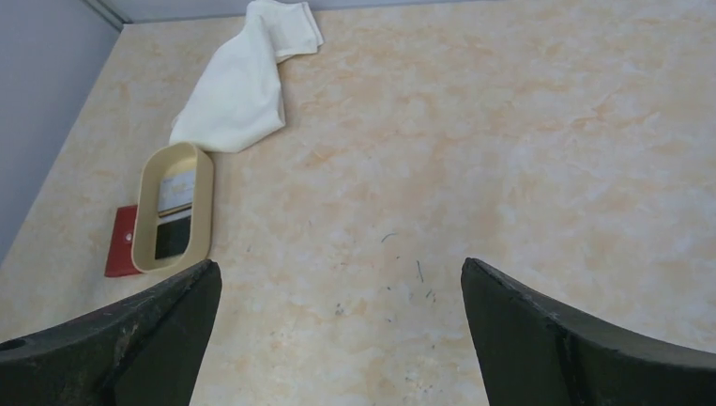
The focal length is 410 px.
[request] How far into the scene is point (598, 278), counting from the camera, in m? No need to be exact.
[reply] 0.38 m
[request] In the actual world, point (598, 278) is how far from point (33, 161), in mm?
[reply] 946 mm
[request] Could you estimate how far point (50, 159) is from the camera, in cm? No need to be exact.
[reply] 79 cm
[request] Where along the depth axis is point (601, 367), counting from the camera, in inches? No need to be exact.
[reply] 3 in
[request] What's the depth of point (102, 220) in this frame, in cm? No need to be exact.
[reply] 65 cm
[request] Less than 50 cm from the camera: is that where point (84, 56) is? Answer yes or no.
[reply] no
